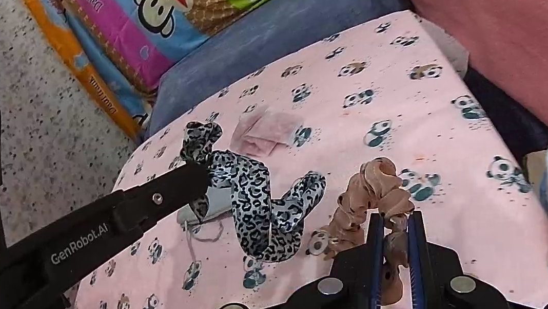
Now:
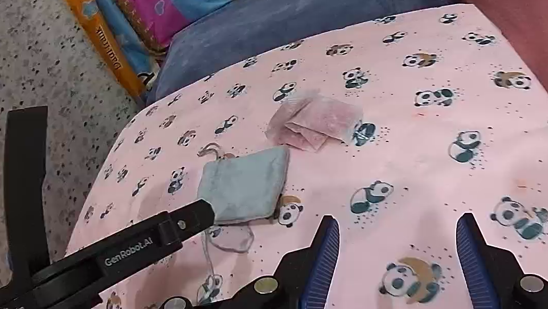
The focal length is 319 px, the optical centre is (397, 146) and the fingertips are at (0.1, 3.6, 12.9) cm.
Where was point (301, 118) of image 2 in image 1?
[254, 131]
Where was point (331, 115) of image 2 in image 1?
[276, 125]
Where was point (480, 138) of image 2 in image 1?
[390, 125]
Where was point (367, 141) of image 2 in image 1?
[304, 141]
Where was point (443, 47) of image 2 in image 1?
[372, 54]
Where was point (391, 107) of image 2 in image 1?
[325, 111]
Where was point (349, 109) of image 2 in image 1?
[292, 118]
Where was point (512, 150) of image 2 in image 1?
[416, 130]
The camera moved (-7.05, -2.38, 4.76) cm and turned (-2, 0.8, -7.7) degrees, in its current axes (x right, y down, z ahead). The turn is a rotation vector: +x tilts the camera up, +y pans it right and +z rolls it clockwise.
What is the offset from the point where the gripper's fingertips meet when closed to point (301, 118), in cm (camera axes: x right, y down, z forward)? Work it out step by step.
Match in image 1: (254, 131)
Lens distortion: too large to triangulate
Estimated depth ≈ 26.6 cm
Right of the camera ≈ -8.3 cm
Down from the camera ≈ -2.4 cm
Offset = (right, down, depth) − fingertips = (-8.3, -2.4, 26.6) − (0.1, 3.6, 12.9) = (-8.4, -6.0, 13.7) cm
Would the fingertips close on that exact spot? no
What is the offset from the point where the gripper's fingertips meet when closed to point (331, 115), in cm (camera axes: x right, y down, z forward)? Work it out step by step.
Match in image 1: (276, 125)
Lens distortion: too large to triangulate
Estimated depth ≈ 26.8 cm
Right of the camera = (x − centre x) × depth ÷ focal length = (331 − 397) × 26.8 ÷ 319 = -5.5 cm
Down from the camera = (y − centre y) × depth ÷ focal length = (115 − 146) × 26.8 ÷ 319 = -2.6 cm
Offset = (right, down, depth) − fingertips = (-5.5, -2.6, 26.8) − (0.1, 3.6, 12.9) = (-5.6, -6.2, 13.9) cm
Would the fingertips close on that exact spot? no
